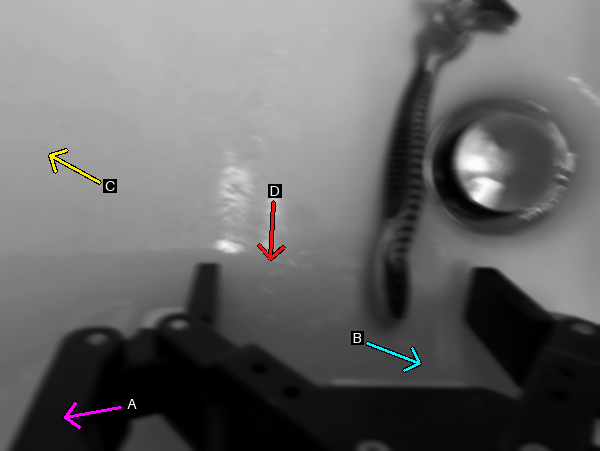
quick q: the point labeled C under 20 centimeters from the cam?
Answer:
Yes.
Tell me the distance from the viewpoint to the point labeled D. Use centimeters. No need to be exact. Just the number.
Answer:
16
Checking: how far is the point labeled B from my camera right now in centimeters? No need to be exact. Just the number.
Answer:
16
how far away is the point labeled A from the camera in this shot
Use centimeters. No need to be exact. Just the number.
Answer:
8
